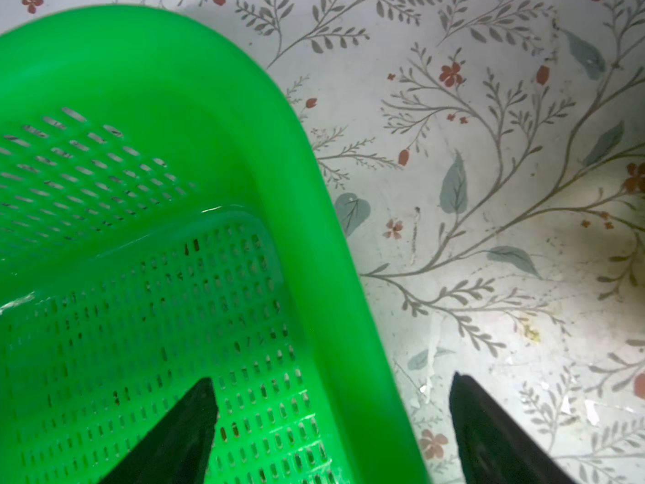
fingertips to the red fruit at (x=641, y=381) along approach axis - 1.4in
the red fruit at (x=641, y=381) horizontal offset from tool tip - Right by 5.8in
